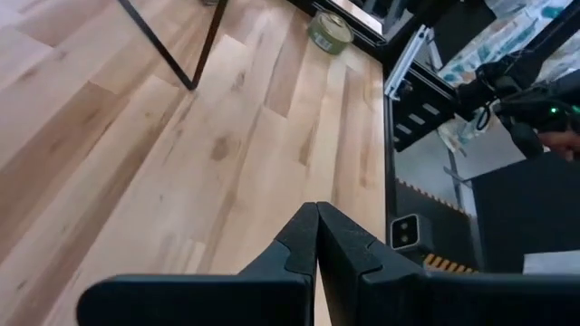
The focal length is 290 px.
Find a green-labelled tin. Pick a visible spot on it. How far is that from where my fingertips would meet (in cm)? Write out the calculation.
Where the fingertips would meet: at (319, 216), depth ≈ 11.0 cm
Green-labelled tin: at (329, 30), depth ≈ 55.1 cm
Ahead = object depth - fingertip depth = 55.1 - 11.0 = 44.1 cm
Right of the fingertips ≈ 6.0 cm
Down from the fingertips ≈ -27.4 cm
Straight-line distance = sqrt(ahead^2 + right^2 + down^2) = sqrt(44.1^2 + 6.0^2 + (-27.4)^2) = 52.3 cm
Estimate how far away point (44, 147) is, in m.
0.255
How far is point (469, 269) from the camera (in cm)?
183.8
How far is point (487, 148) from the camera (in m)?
2.514
